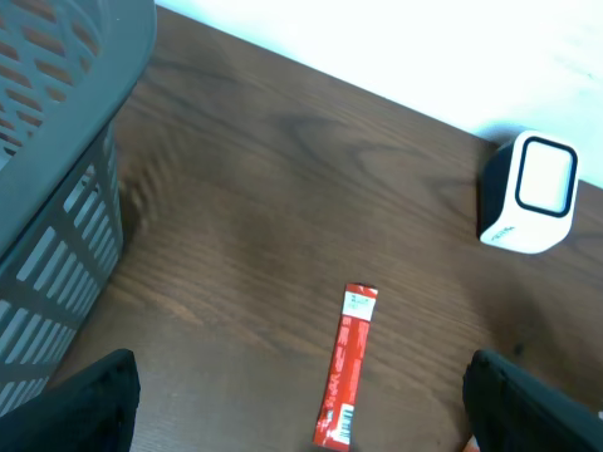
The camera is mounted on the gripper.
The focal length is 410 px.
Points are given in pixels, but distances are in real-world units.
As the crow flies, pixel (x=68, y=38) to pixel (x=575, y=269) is 58.5 cm.
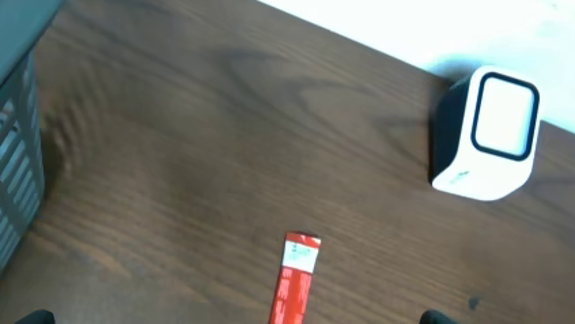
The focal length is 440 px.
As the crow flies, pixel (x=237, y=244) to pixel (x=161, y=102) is 16.4 cm.
